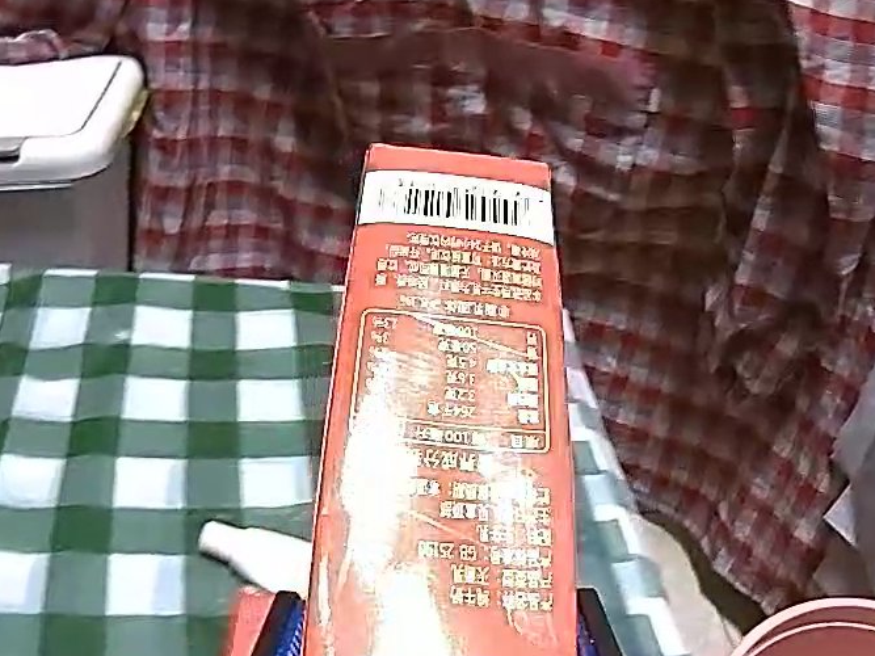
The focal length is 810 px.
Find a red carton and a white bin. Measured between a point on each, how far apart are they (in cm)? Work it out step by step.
Red carton: pixel (441, 593), depth ≈ 10.6 cm
White bin: pixel (19, 160), depth ≈ 51.9 cm
Difference in the image plane ≈ 37.4 cm
Depth difference = 51.9 − 10.6 = 41.3 cm
Total distance = √(difference in the image plane² + depth difference²) = √(37.4² + 41.3²) = 55.7 cm
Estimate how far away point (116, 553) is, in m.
0.326
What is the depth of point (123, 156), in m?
0.693
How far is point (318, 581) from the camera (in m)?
0.107
